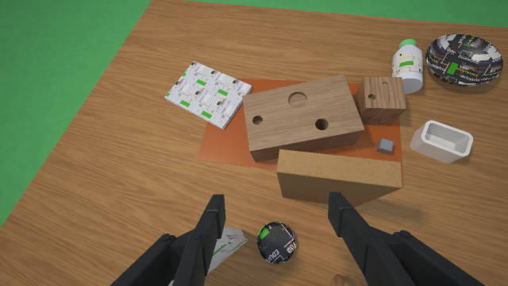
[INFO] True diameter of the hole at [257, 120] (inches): 0.8
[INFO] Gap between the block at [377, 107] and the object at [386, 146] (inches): 1.4
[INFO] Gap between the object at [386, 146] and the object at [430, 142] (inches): 1.4
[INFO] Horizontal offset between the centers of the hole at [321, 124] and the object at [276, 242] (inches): 8.2
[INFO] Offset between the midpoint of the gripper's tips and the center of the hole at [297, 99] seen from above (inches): 8.4
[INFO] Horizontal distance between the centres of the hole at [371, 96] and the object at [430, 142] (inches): 5.3
